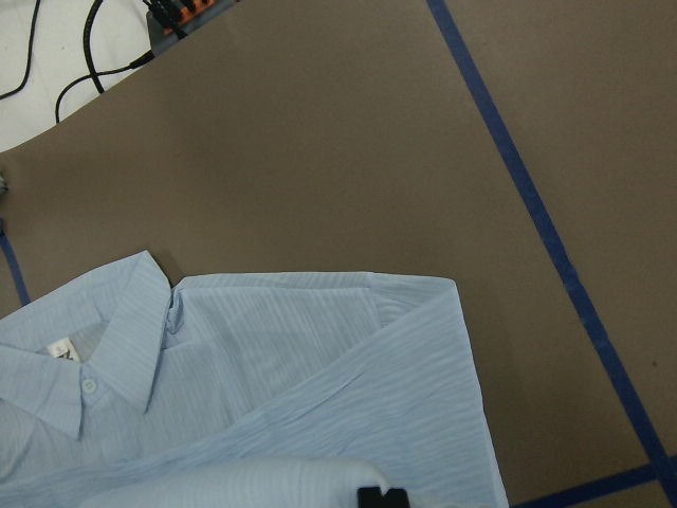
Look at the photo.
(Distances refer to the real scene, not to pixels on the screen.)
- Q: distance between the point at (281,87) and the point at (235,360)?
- Approx. 0.203 m
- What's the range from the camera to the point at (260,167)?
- Approx. 0.360 m
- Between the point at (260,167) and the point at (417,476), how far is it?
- Approx. 0.238 m
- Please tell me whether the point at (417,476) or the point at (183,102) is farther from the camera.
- The point at (183,102)
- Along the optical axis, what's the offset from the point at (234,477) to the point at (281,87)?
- Approx. 0.163 m
